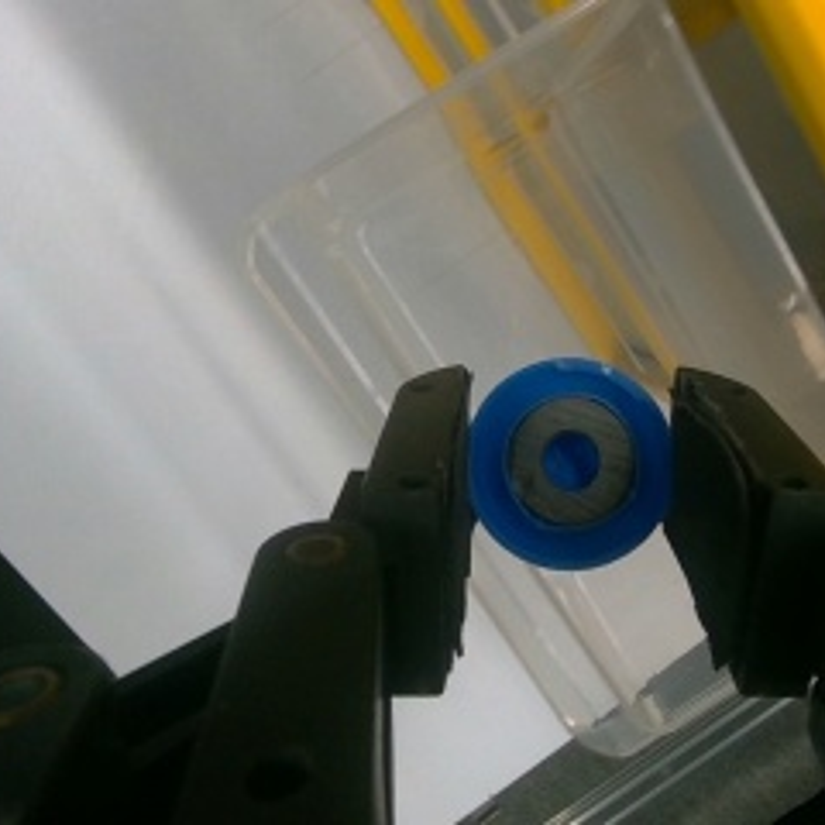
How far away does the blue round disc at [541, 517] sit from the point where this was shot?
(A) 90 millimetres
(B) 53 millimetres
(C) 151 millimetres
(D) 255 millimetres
A
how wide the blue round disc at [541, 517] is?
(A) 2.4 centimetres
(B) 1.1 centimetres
A
